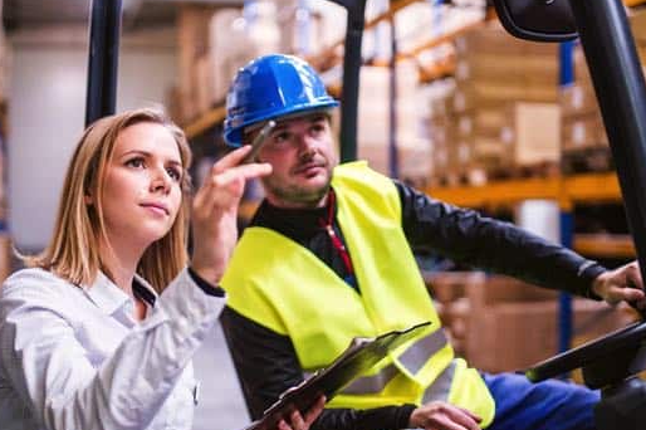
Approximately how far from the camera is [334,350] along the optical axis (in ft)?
8.36

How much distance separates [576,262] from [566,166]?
3066 mm

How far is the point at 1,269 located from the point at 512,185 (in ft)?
32.0

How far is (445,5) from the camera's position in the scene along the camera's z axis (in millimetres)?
8215

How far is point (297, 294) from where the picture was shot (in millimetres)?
2571

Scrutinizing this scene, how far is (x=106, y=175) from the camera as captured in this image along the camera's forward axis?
1.85 metres

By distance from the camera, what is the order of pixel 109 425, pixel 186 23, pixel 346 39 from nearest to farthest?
pixel 109 425 → pixel 346 39 → pixel 186 23

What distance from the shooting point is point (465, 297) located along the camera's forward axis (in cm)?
710

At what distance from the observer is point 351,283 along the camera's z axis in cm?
270

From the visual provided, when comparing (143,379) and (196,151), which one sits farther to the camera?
(196,151)

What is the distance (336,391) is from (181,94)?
15.3 meters

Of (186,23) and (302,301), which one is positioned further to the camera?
(186,23)

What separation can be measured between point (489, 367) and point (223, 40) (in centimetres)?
720

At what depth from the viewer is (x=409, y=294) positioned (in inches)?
107

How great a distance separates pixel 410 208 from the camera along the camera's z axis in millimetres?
2995

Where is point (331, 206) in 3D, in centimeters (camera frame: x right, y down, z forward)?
(2, -2, 281)

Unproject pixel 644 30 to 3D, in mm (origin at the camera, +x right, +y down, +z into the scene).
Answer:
(1656, -948, 5048)

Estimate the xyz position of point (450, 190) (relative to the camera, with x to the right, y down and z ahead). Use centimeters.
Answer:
(99, -19, 754)

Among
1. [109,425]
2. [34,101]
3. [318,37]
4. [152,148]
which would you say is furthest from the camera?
[34,101]

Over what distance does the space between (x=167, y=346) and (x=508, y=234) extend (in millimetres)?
1728

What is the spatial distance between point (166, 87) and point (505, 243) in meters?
19.0

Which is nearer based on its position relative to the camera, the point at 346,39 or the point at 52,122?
the point at 346,39

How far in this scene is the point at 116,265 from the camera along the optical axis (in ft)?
6.33
